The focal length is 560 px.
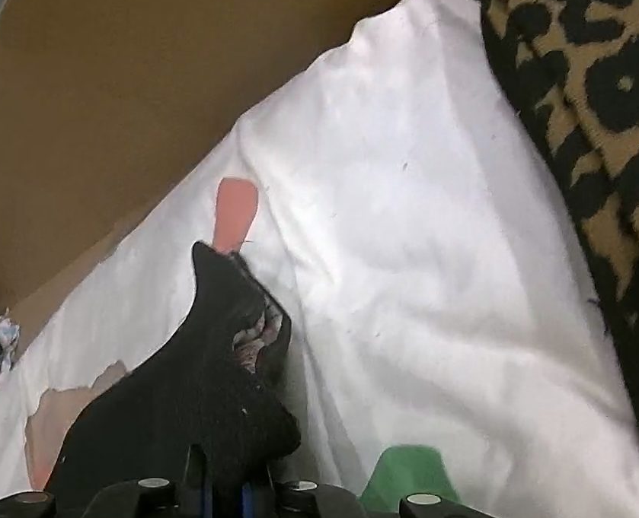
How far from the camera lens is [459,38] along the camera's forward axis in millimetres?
263

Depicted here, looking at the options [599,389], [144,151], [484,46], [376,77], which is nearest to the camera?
[599,389]

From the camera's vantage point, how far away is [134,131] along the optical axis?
17.42 inches

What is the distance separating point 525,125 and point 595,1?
0.080 metres

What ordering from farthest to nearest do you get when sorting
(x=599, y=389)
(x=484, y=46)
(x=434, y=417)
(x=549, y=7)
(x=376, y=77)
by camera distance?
(x=376, y=77), (x=484, y=46), (x=434, y=417), (x=599, y=389), (x=549, y=7)

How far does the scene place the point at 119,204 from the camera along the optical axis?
1.791 ft

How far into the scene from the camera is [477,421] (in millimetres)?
191

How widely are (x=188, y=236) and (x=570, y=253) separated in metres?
0.290

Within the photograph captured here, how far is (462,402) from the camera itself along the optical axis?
19.9 centimetres

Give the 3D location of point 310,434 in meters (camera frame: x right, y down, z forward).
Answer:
(-0.003, 0.078, 0.245)

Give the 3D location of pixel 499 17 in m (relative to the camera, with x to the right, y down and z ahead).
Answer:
(0.059, -0.077, 0.162)

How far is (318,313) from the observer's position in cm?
27.3

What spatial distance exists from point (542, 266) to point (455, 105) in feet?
0.301

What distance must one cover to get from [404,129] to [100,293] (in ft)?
1.147

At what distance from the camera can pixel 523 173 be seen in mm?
215

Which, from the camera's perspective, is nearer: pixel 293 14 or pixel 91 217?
pixel 293 14

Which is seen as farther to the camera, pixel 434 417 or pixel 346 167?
pixel 346 167

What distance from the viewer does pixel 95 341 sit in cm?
46.3

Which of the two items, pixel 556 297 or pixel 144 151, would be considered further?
pixel 144 151

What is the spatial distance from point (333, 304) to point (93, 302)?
32.4 cm

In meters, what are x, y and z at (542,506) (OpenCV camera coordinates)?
(0.075, 0.076, 0.159)

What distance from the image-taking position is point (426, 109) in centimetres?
26.4

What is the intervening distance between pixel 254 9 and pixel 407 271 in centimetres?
19.7
